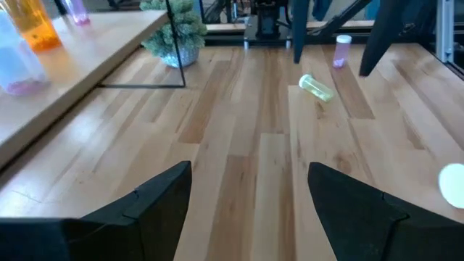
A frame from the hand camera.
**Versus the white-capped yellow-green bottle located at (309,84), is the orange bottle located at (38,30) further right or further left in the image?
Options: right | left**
left

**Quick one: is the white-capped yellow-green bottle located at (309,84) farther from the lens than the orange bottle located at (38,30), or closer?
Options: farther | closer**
farther

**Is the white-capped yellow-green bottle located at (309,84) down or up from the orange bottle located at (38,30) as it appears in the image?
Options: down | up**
down

